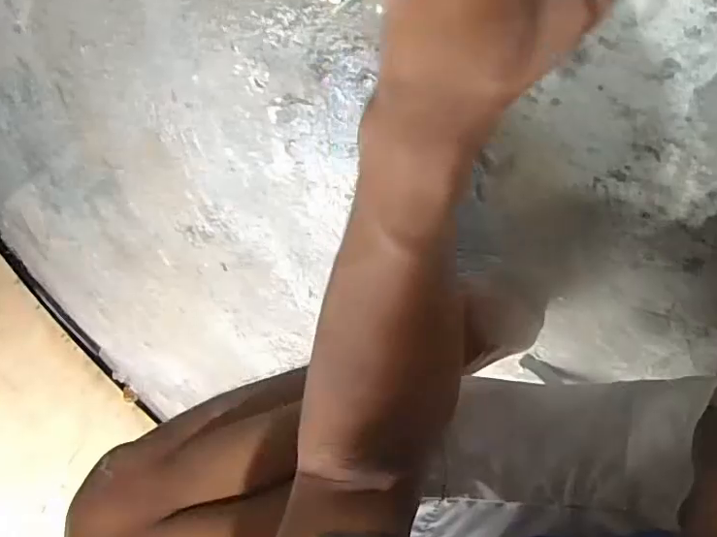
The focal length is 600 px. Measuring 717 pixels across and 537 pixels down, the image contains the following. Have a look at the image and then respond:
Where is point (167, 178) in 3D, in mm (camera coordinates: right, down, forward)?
(-285, -127, 839)

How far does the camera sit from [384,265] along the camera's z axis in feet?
0.83

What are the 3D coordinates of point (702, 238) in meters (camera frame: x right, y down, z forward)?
(0.283, -0.025, 0.436)

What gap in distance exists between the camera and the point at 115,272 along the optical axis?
1270 mm

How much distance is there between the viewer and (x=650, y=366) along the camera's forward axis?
568 millimetres

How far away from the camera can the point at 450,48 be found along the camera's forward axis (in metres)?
0.20

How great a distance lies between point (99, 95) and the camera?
809mm

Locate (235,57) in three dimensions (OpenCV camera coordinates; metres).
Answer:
(-0.137, -0.216, 0.590)

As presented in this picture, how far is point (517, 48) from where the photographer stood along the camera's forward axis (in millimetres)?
194

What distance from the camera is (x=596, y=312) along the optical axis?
56.3 cm

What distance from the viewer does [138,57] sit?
2.274ft

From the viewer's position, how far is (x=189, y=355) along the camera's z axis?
137.4cm
